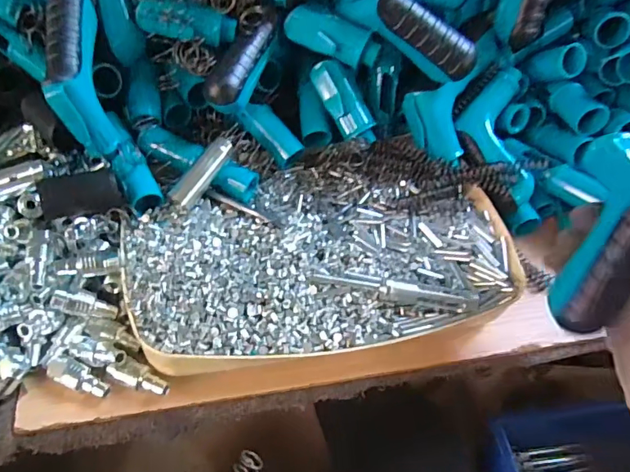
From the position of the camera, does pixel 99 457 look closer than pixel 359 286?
No

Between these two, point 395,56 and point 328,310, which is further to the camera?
point 395,56

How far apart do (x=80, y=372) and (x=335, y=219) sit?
259 millimetres

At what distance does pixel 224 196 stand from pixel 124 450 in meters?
0.662

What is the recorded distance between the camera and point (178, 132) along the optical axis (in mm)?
484

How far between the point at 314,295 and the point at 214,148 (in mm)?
160

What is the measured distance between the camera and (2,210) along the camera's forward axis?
1.287 ft

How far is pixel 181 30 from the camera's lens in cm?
41.5

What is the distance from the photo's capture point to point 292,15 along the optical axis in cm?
43.8

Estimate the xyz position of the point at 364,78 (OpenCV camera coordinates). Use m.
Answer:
(0.045, -0.153, 0.492)

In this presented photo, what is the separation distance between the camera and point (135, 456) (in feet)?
2.721

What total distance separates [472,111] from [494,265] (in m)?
0.169

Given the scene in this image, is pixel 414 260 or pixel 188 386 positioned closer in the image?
pixel 188 386

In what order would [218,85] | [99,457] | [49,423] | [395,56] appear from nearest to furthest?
[49,423] → [218,85] → [395,56] → [99,457]

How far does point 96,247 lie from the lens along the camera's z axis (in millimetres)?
390

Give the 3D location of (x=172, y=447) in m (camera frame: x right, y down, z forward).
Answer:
(-0.277, 0.411, 0.849)

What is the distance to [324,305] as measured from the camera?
37.0cm

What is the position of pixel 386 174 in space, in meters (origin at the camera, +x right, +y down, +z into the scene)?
(0.067, -0.058, 0.477)

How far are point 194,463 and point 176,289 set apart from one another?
65.0cm

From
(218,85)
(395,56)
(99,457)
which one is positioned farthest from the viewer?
(99,457)

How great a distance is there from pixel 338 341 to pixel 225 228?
137 mm

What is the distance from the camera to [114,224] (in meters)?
0.410

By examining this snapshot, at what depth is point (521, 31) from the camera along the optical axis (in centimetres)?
47.8
